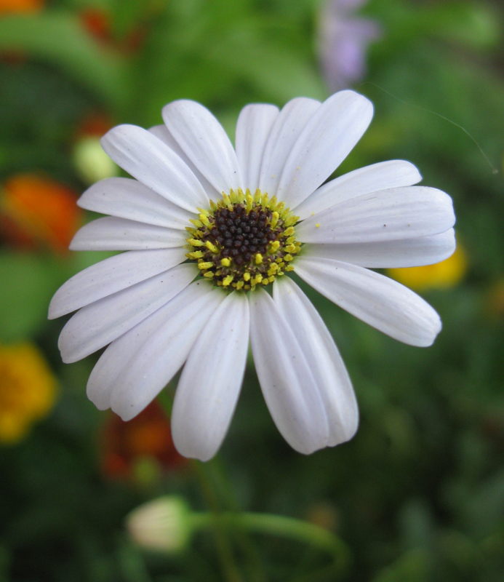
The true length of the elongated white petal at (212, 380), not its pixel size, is 13 millimeters.
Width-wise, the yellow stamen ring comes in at 9 millimeters.
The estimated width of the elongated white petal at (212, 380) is 5 millimeters.
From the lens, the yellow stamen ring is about 78 millimeters away.
